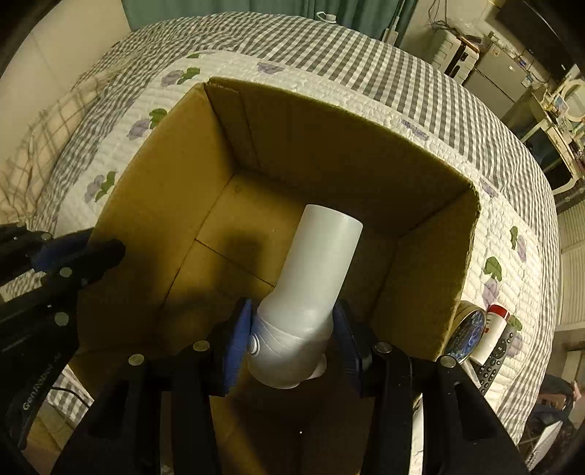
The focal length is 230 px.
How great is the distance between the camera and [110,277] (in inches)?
4.79

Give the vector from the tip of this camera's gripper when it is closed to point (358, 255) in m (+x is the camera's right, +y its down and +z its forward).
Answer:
(0.063, -0.023, 0.084)

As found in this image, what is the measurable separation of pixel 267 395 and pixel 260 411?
0.021 metres

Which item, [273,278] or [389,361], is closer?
[389,361]

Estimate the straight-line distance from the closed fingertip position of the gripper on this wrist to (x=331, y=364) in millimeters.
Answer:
103

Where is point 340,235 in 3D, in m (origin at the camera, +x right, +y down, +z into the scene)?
(0.022, -0.003, 0.101)

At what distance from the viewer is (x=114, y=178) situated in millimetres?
229

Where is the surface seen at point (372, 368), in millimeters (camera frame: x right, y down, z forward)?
(27, 44, 65)

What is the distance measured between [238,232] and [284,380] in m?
0.150

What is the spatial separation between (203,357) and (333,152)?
0.476 ft

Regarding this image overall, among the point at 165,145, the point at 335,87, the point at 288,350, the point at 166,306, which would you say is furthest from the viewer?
the point at 335,87

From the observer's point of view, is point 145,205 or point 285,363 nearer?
point 285,363

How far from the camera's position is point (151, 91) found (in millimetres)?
273

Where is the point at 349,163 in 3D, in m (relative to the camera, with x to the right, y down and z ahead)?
(0.040, -0.056, 0.150)

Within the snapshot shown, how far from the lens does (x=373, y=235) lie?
0.217 metres

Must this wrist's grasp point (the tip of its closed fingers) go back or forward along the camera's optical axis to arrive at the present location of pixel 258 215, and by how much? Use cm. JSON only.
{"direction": "forward", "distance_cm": 8.9}

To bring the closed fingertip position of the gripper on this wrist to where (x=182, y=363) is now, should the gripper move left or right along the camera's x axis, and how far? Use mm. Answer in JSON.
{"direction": "left", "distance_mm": 37}

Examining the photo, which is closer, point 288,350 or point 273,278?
point 288,350

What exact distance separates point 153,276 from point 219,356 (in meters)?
0.142

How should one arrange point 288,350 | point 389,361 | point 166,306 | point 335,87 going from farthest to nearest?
point 335,87, point 166,306, point 288,350, point 389,361

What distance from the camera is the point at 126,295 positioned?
5.51 inches

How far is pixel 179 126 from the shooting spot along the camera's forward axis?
5.02 inches

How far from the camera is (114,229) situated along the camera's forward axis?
0.116m

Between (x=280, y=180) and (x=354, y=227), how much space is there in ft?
0.452

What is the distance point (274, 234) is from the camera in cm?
21.3

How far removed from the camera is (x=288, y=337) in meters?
0.094

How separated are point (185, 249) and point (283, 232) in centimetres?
9.9
